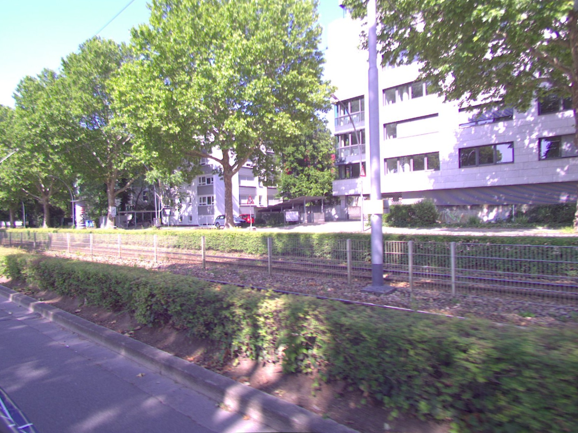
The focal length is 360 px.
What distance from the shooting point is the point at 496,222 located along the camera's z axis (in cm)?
2328

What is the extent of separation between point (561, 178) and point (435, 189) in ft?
28.8

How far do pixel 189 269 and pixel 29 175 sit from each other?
2289 inches

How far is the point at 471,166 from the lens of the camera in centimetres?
3036

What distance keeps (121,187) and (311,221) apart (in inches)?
1511

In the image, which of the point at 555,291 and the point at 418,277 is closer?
the point at 555,291

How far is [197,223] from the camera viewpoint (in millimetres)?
53296

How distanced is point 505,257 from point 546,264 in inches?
29.3

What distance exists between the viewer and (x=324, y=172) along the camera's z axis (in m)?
55.2

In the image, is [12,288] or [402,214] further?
[402,214]

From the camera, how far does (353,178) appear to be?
3774 cm

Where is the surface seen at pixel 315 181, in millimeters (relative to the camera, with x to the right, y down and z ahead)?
(4205, -5346, 56526)

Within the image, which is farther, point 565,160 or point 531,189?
point 531,189

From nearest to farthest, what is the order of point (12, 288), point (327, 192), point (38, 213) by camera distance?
point (12, 288), point (327, 192), point (38, 213)

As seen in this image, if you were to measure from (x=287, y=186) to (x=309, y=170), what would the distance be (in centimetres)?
406

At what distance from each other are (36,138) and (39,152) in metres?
2.45

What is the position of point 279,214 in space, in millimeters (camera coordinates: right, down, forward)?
(-944, -140, 34773)

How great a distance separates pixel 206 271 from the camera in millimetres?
9893

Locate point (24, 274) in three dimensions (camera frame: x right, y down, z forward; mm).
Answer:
(-5744, 1223, 7714)

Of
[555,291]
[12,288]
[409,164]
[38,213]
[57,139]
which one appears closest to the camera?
[555,291]

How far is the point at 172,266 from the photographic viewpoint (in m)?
11.1

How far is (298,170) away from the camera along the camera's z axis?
54095 millimetres

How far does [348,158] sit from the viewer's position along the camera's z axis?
38.1 m
